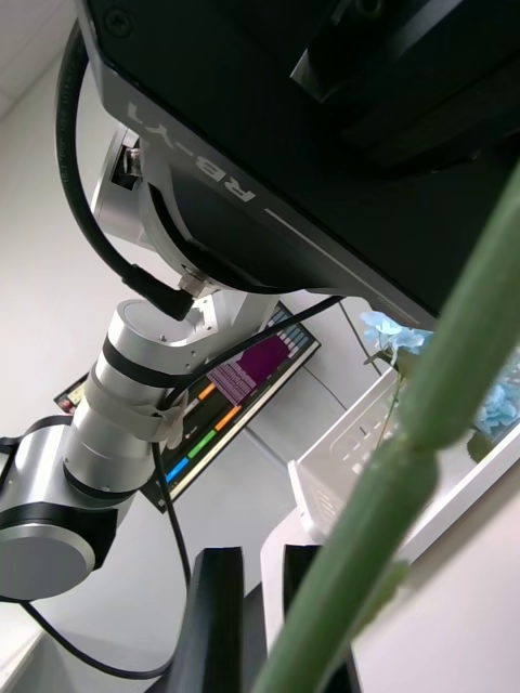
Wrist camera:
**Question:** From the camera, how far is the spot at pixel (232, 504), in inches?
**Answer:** 91 inches

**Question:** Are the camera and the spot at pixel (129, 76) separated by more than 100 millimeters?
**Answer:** no

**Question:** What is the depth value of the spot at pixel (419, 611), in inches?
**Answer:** 17 inches

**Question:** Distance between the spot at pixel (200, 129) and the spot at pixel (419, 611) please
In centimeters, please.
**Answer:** 50 centimeters

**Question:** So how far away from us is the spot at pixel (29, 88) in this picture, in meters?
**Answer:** 2.24 meters

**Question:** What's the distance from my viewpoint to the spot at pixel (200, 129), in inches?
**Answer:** 3 inches

